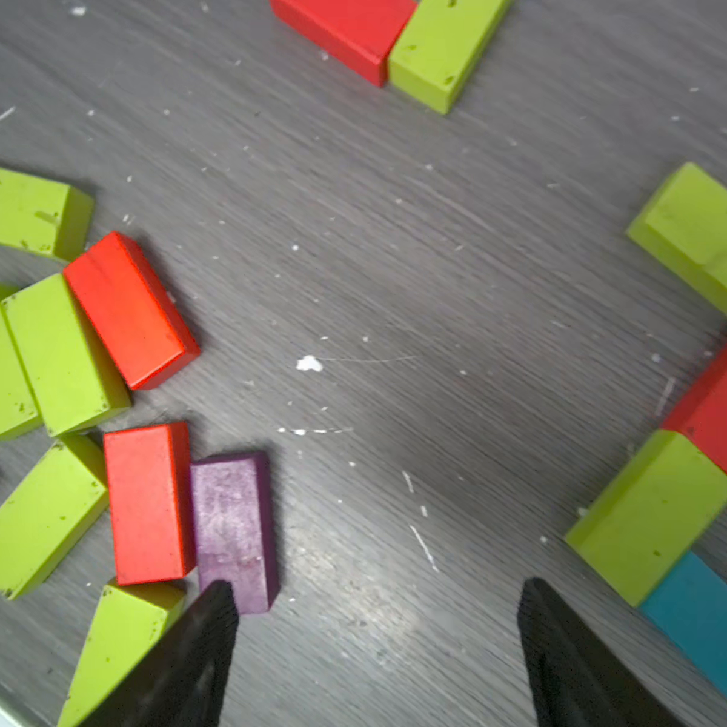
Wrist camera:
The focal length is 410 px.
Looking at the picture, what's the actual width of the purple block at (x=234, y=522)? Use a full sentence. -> The width across the purple block at (x=234, y=522) works out to 0.03 m.
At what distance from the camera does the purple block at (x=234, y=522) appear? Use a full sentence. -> The distance between the lens and the purple block at (x=234, y=522) is 0.16 m.
